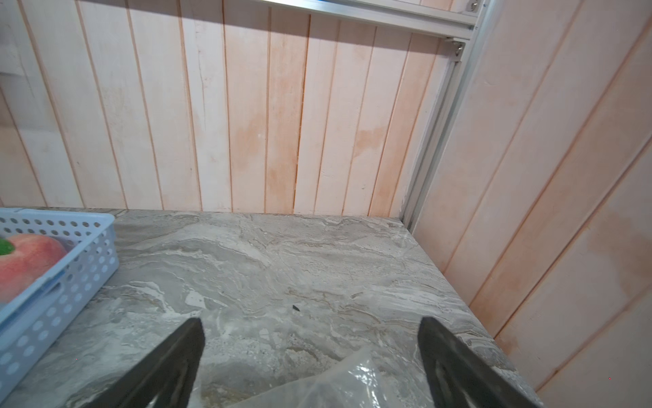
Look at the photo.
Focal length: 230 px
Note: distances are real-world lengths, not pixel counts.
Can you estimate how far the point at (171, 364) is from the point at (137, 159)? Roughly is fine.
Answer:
20 in
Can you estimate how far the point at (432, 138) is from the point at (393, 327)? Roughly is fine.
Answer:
13 in
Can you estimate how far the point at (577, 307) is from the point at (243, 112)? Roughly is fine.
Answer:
21 in
